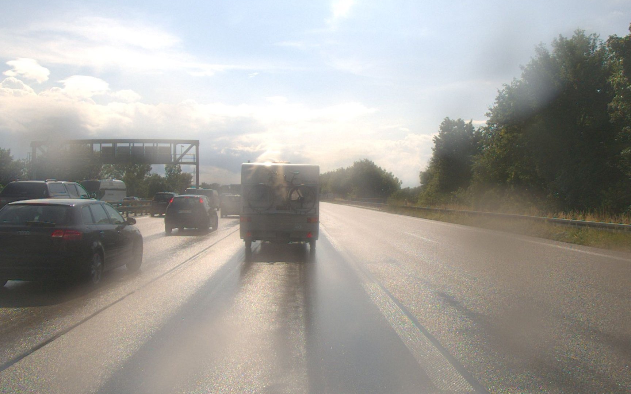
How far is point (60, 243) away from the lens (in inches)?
336

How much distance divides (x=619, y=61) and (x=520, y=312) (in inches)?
698

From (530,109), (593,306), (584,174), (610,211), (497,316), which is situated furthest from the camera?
(530,109)

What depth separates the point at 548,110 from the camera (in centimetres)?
3025

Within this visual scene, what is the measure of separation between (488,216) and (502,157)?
9955 millimetres

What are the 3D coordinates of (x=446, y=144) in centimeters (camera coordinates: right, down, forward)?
(1230, -467, 5542)

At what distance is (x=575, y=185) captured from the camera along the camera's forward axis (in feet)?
94.4

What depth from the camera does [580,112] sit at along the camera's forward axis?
35503mm

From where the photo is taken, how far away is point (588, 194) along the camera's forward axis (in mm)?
28779

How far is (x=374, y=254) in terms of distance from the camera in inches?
621

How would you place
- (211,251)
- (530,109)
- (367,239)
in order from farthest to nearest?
(530,109) → (367,239) → (211,251)

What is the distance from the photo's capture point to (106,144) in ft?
240

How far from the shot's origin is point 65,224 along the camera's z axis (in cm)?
872

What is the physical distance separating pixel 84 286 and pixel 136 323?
2.45 metres

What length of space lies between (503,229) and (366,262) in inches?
651

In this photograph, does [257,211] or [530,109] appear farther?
[530,109]

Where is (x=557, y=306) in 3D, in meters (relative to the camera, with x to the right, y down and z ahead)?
(3.40, 1.46, 8.32)

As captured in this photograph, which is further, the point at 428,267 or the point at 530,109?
the point at 530,109

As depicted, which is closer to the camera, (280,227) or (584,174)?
(280,227)

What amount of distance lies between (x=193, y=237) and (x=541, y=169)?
22528 millimetres

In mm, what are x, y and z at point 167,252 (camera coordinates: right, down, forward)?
(-4038, 1445, 16088)

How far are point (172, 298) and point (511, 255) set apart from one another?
1026 cm

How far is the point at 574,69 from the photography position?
30.3m
